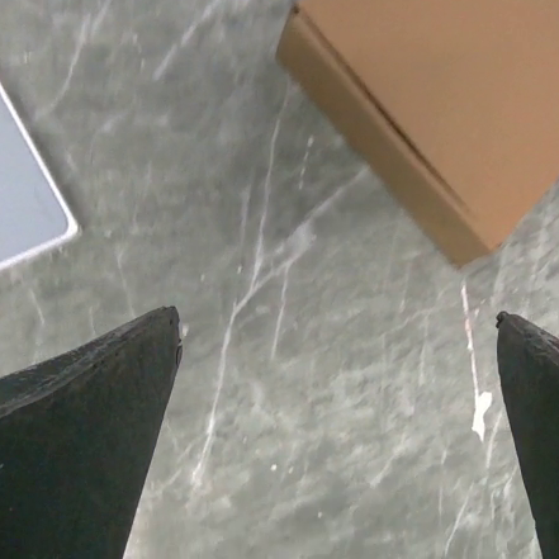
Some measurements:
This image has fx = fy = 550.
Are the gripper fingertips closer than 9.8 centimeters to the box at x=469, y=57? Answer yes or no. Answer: No
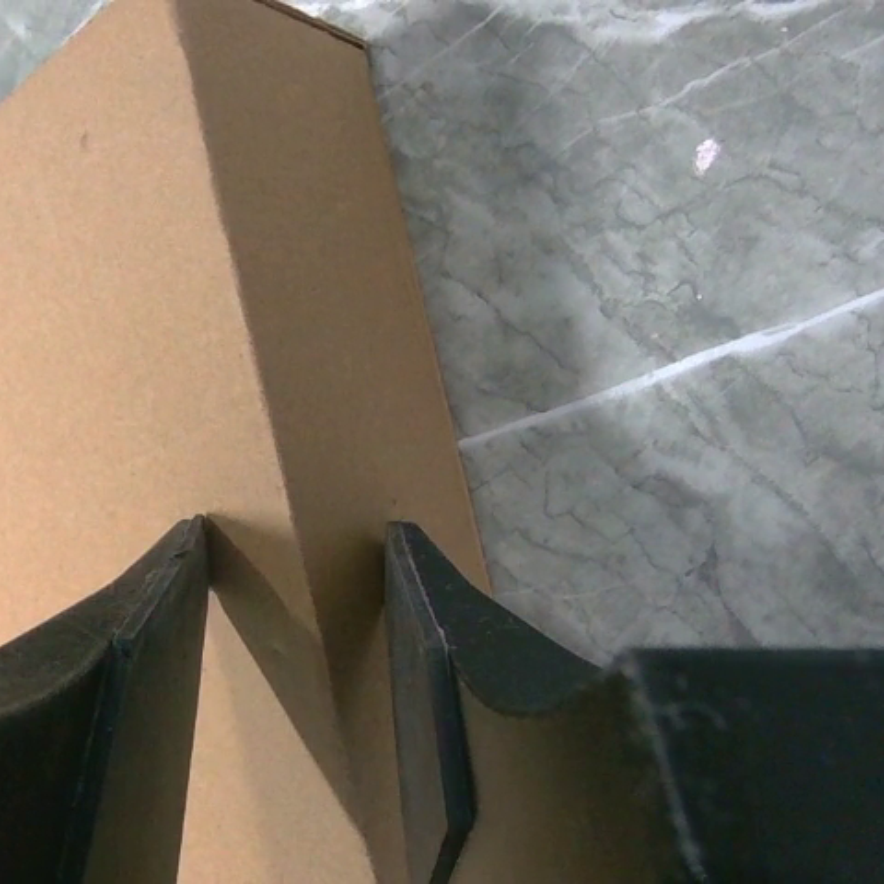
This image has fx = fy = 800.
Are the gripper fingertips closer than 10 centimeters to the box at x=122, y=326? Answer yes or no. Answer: Yes
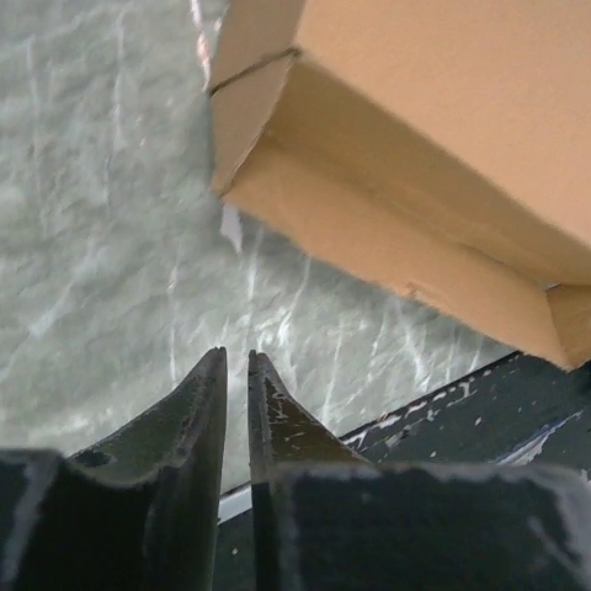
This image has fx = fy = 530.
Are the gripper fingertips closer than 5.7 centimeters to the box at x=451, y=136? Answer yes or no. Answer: No
